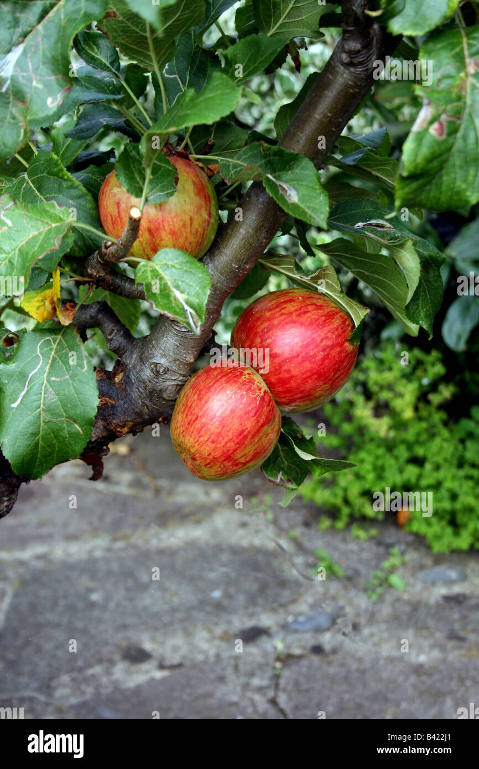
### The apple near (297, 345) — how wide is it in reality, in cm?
About 7.0 centimetres.

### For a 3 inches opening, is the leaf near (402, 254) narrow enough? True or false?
True.

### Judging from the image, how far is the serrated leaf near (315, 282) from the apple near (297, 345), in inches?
About 1.6 inches.

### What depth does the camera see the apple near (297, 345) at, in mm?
About 549 millimetres.

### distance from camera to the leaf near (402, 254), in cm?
About 52.6 centimetres.

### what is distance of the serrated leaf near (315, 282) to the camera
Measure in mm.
About 562 millimetres.

